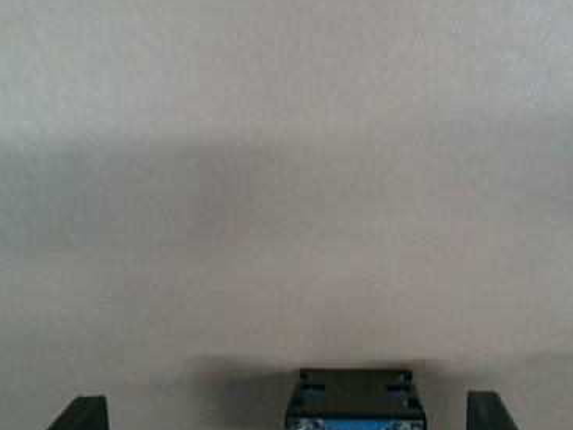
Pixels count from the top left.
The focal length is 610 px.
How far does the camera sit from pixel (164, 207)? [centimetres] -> 17.1
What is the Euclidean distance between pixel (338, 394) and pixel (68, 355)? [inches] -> 3.1
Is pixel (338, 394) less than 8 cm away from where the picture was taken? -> No
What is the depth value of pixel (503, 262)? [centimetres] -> 16.4
